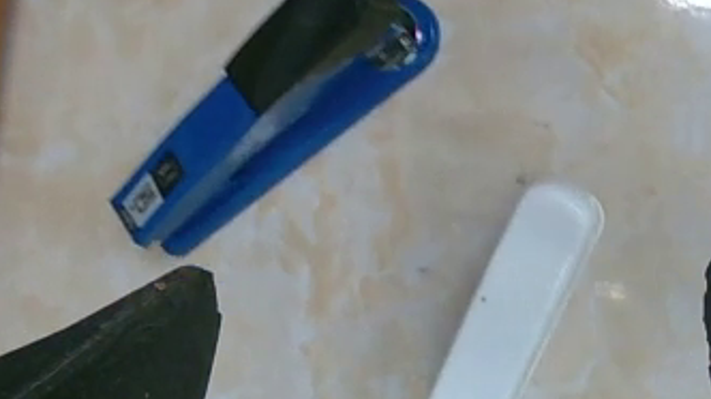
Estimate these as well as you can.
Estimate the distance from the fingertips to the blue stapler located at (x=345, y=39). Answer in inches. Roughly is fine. About 7 in from the blue stapler located at (x=345, y=39).
